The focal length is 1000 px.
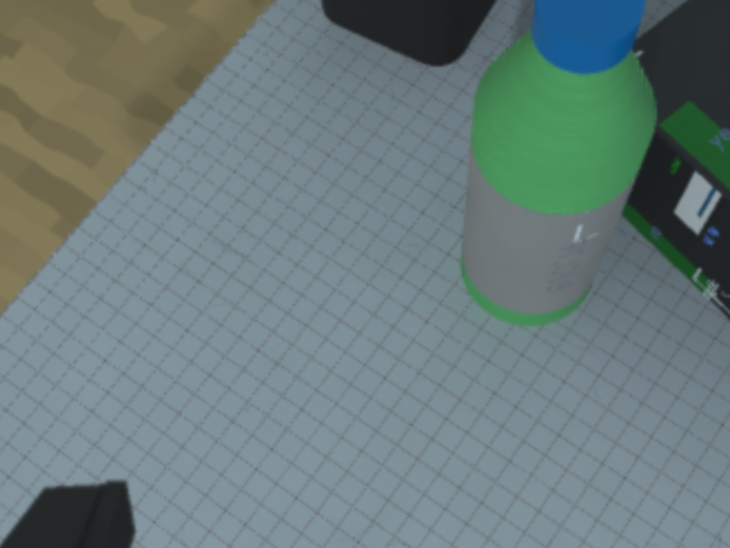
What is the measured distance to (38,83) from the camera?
158.4cm

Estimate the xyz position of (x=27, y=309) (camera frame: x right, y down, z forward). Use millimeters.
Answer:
(-152, 16, 451)

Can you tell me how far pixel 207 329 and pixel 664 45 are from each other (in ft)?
0.733

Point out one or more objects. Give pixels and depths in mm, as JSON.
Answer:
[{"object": "bottle", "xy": [555, 145], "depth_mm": 312}]

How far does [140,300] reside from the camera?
0.450 meters

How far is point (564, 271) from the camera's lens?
1.257ft

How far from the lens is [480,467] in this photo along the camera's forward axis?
1.349ft

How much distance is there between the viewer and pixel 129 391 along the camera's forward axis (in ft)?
1.420

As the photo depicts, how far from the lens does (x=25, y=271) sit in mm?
1455

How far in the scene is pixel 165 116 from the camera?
154.7 centimetres

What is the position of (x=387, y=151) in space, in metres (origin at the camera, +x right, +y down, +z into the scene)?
(0.010, -0.056, 0.473)

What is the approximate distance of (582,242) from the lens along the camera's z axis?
362 mm
